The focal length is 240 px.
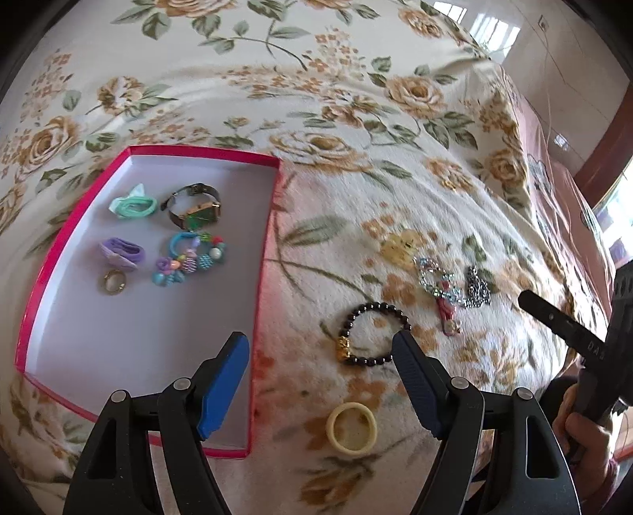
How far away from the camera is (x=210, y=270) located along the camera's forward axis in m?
0.19

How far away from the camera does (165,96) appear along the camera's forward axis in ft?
1.01

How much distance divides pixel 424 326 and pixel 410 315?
0.02 metres

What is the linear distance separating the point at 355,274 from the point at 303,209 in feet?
0.29

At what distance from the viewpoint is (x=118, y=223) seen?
18.7cm

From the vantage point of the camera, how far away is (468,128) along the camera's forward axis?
0.49 metres

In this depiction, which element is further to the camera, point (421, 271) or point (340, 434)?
point (421, 271)

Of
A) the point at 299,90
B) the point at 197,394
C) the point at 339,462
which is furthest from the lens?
the point at 299,90

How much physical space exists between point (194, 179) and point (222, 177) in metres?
0.03

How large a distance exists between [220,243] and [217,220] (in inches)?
1.27

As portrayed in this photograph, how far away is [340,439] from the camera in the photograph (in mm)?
145

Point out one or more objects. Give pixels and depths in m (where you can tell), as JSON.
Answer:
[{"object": "yellow hair band", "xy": [351, 429]}, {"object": "black bead bracelet", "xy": [372, 337]}, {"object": "red-rimmed box", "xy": [266, 253], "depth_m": 0.218}, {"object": "watch", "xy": [196, 208], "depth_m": 0.200}]

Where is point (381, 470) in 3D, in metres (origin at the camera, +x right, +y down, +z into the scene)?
(0.047, 0.150, 0.135)

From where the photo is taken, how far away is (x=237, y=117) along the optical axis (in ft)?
1.07

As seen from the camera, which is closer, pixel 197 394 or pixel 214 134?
pixel 197 394

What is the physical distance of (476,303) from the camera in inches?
9.51

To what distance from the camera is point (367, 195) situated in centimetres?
28.7

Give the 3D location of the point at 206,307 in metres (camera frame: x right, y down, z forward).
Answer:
(-0.088, 0.029, 0.177)
